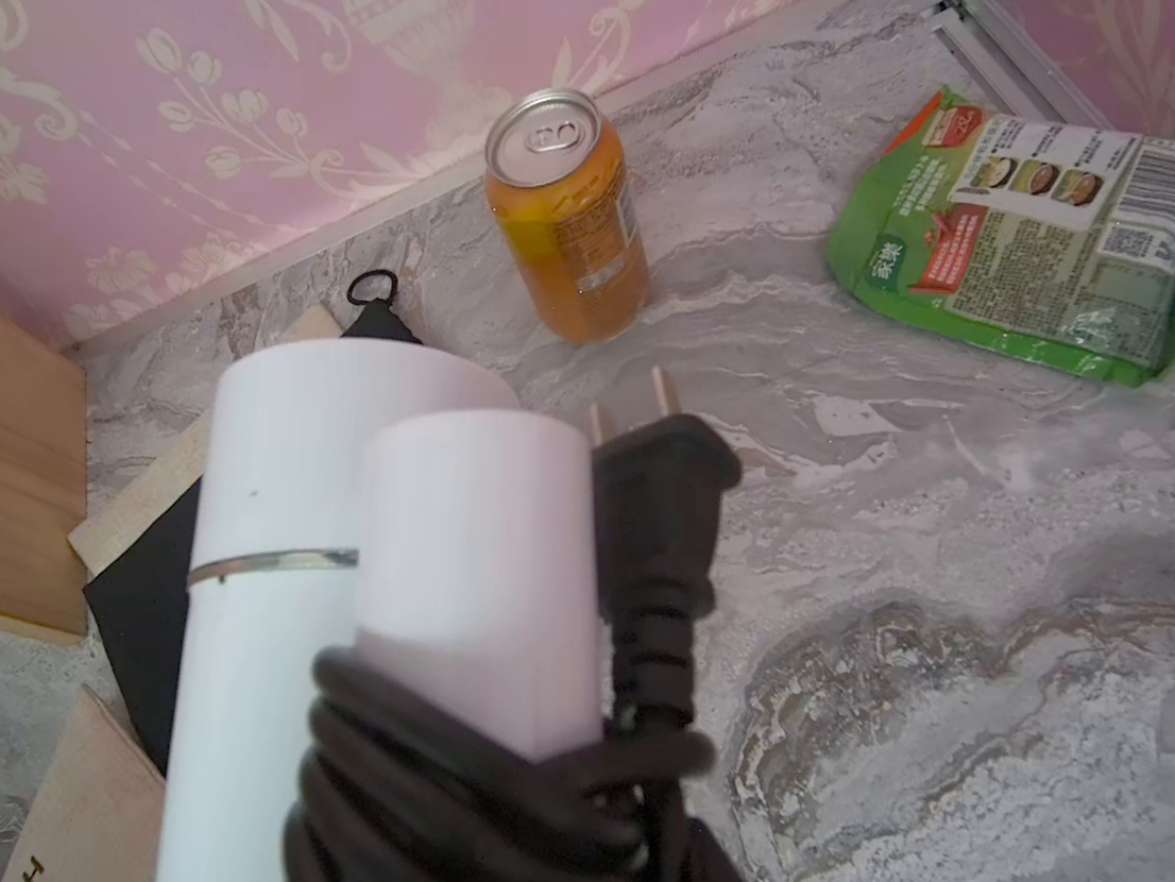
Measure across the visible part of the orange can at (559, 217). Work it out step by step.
Real size ≈ 6.1 cm
Edges: (501, 229), (632, 203)
Apparent size = √((632 − 501)² + (229 − 203)²) = 134 px
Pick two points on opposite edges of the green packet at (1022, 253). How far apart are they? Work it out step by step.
Real size ≈ 10.5 cm
Edges: (995, 350), (1060, 124)
Apparent size = √((1060 − 995)² + (350 − 124)²) = 235 px
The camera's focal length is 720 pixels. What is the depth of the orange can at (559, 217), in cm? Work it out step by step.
Depth = focal length × real size / apparent size = 720 × 6.1 / 134 = 32.8 cm
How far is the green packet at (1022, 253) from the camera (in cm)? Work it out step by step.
Depth = focal length × real size / apparent size = 720 × 10.5 / 235 = 32.2 cm
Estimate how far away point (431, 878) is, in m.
0.072
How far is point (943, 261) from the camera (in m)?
0.346
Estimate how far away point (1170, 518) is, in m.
0.287
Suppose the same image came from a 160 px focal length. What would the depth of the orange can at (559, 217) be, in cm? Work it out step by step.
Depth = focal length × real size / apparent size = 160 × 6.1 / 134 = 7.3 cm
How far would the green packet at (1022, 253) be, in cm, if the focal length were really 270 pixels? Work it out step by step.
Depth = focal length × real size / apparent size = 270 × 10.5 / 235 = 12.1 cm
